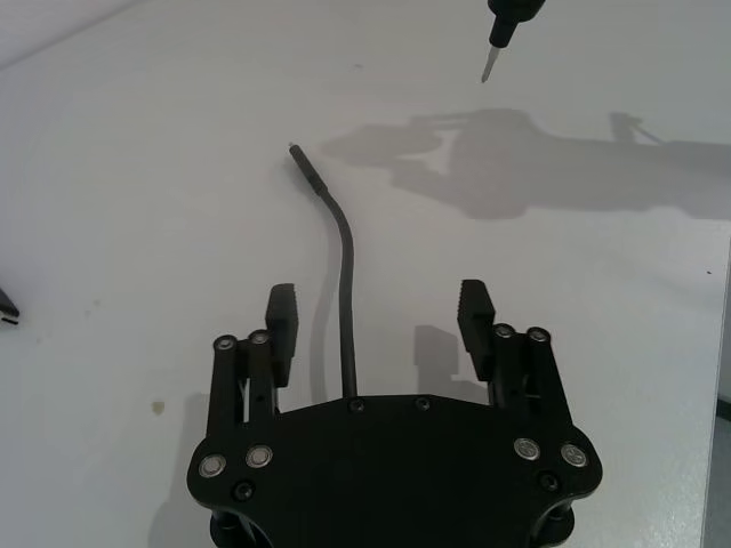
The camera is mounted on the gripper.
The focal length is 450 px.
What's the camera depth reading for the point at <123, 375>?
18.4 cm
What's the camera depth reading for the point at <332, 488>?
10.2 cm
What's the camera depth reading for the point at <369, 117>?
28.0 cm
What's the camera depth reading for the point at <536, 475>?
10.1 cm
